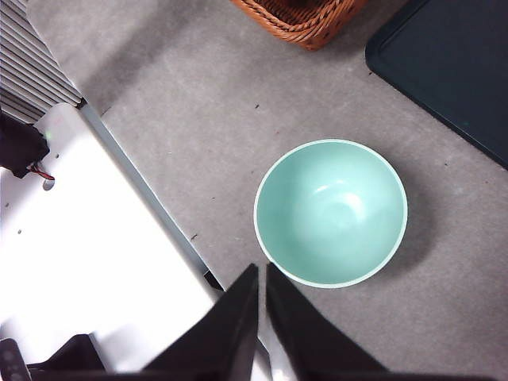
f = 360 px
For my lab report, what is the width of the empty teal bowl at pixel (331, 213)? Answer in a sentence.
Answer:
The width of the empty teal bowl at pixel (331, 213) is 116 millimeters.
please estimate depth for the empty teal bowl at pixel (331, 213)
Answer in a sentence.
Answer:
The empty teal bowl at pixel (331, 213) sits 328 millimeters from the camera.
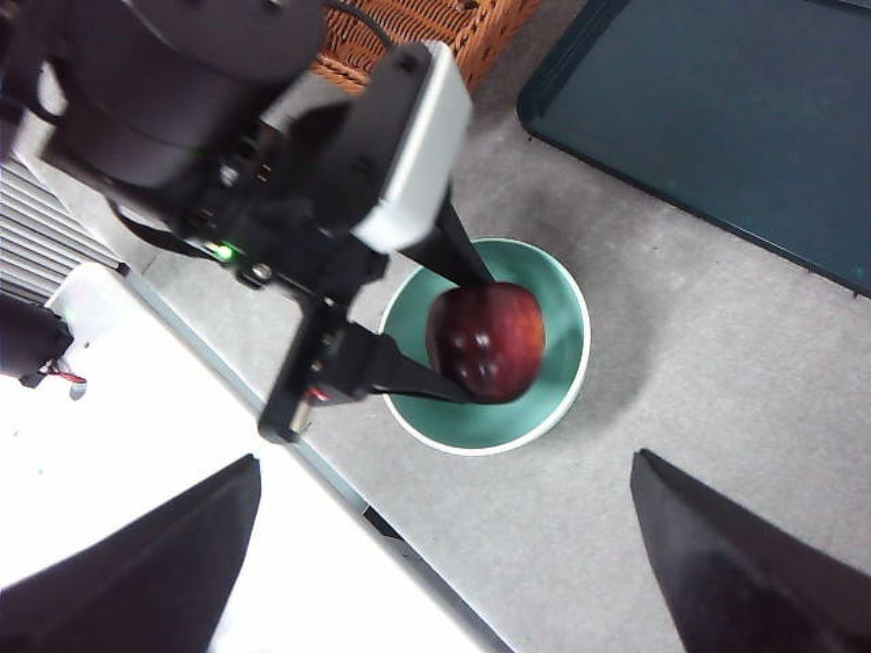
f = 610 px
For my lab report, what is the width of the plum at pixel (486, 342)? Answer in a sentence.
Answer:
The width of the plum at pixel (486, 342) is 57 millimeters.
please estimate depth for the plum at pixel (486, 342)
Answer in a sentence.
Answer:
The plum at pixel (486, 342) sits 280 millimeters from the camera.
